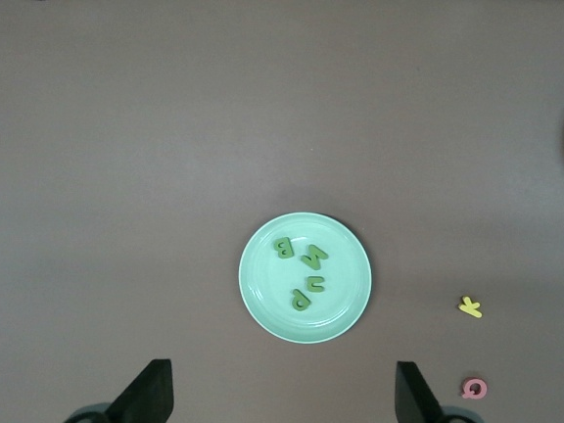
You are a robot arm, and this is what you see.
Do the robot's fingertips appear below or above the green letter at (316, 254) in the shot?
below
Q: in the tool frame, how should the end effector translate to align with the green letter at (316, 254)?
right by 2.3 cm / up by 0.3 cm
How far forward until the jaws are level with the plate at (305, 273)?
about 42.3 cm
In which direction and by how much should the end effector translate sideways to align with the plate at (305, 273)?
right by 0.7 cm
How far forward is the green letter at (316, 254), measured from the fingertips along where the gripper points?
about 41.6 cm
